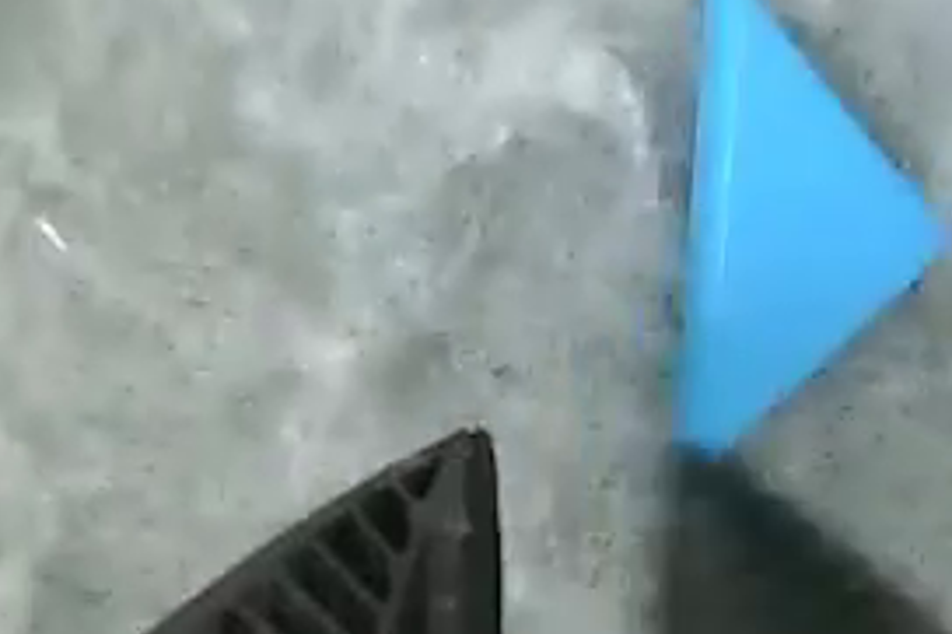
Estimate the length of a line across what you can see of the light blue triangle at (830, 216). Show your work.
Physical span ≈ 2.5 cm
Edge pixels: (689, 208), (944, 223)
Span in pixels = sqrt((944 - 689)^2 + (223 - 208)^2) = 255 px
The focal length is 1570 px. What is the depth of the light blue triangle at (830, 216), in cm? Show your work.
Distance = focal length * physical span / span in pixels = 1570 * 2.5 / 255 = 15.4 cm
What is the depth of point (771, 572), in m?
0.114
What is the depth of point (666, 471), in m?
0.158
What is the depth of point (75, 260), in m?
0.149
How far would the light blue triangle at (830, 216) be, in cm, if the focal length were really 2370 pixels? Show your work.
Distance = focal length * physical span / span in pixels = 2370 * 2.5 / 255 = 23.2 cm
